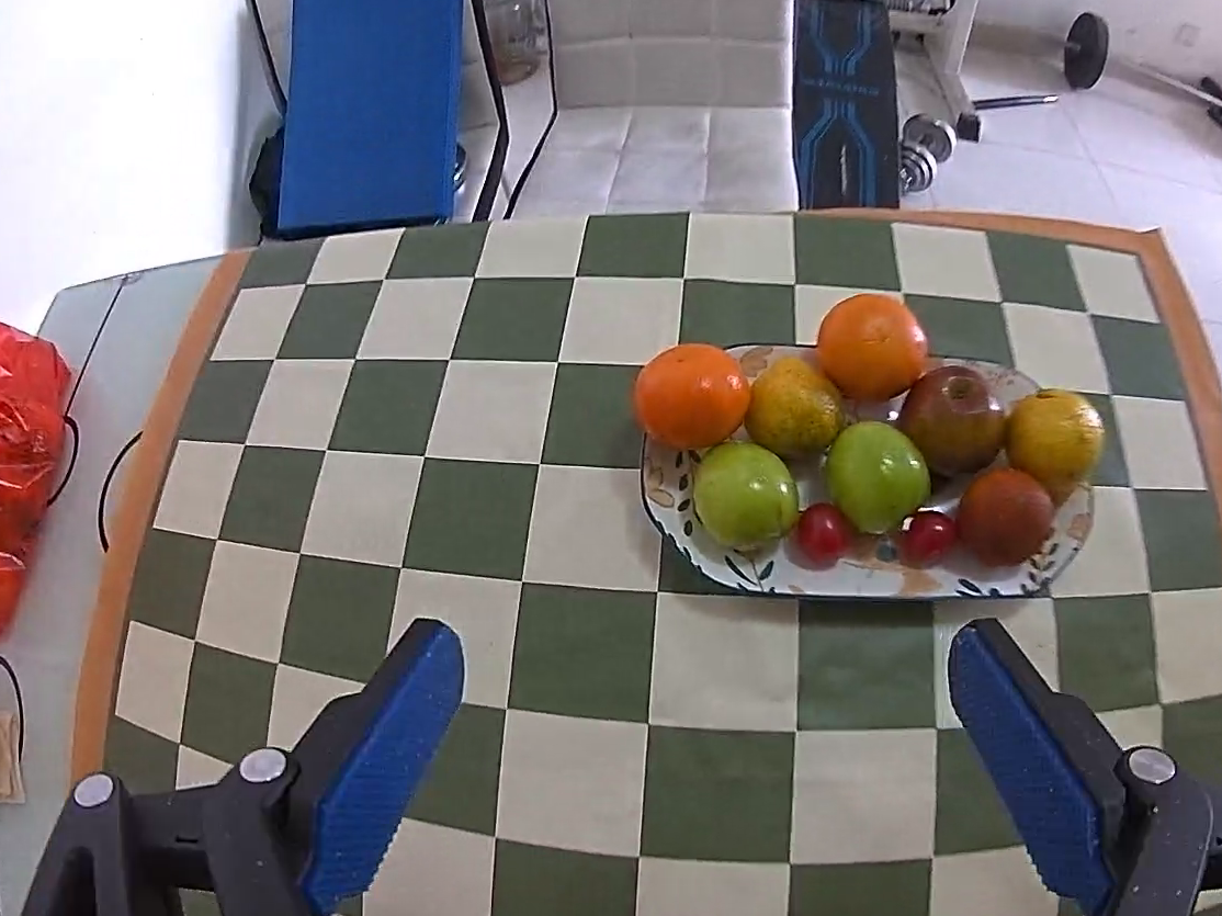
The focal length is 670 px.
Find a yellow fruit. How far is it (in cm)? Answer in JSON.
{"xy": [796, 407], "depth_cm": 35.7}
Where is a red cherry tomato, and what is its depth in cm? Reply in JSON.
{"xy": [821, 531], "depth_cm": 35.4}
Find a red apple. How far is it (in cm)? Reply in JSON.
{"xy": [949, 411], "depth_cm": 35.3}
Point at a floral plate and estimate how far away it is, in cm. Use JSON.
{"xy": [870, 570], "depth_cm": 35.9}
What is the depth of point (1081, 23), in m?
1.68
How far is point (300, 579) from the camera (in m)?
0.37
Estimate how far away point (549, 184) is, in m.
0.94
